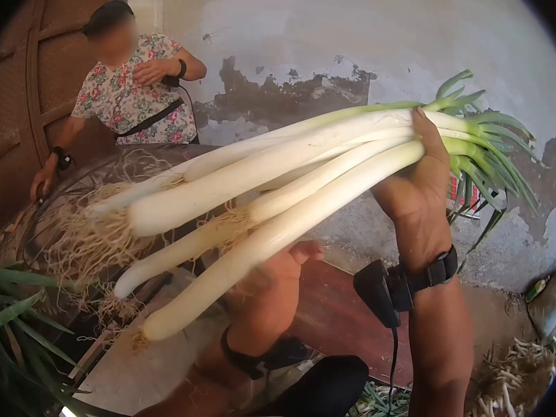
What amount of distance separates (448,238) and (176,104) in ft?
3.165

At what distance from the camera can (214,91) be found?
1051mm

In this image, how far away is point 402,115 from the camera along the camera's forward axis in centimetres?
15.7

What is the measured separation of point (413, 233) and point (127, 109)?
2.979 ft

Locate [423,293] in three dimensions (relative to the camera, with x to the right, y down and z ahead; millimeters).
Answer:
(136, 78, 154)

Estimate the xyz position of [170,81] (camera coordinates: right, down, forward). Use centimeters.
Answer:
(-38.2, -45.8, 59.8)

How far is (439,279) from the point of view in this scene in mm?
146

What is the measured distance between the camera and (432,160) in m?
0.154

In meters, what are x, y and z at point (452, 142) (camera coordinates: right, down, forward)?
(0.205, -0.079, 0.181)

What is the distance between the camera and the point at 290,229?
5.25 inches

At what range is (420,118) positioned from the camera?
156 mm

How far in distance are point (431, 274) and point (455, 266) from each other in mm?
34

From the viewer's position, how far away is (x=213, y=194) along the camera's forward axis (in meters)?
0.093

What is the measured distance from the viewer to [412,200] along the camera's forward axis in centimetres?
16.4

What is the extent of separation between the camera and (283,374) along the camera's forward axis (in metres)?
0.638
